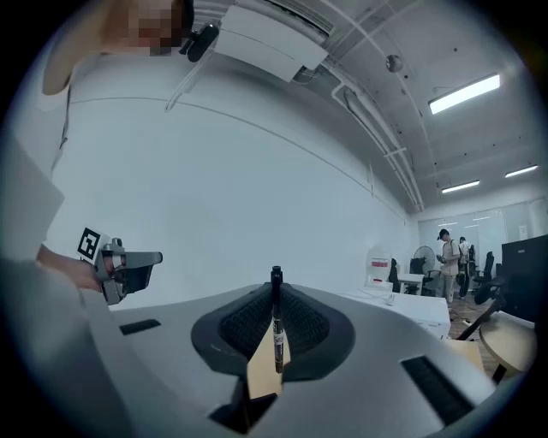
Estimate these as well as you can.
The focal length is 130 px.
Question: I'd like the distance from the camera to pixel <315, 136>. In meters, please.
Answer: Roughly 1.289m from the viewpoint.

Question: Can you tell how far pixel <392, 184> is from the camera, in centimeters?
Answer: It's about 255.6cm away.

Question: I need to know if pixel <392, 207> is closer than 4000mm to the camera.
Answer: yes

